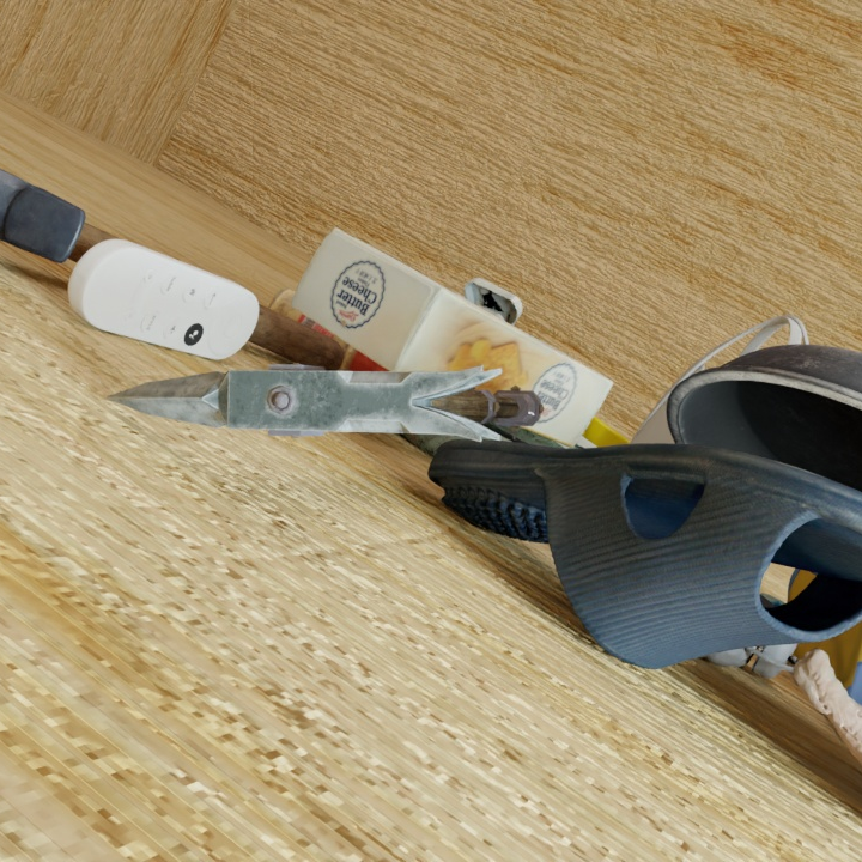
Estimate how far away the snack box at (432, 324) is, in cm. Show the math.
Opposite edges: (306, 272), (606, 399)
Real span ≈ 21.1 cm
Span in the image = √((606 - 306)² + (399 - 272)²) = 326 px
Focal length ≈ 1100 px
Distance = focal length × real span / span in the image = 1100 × 21.1 / 326 = 71.2 cm
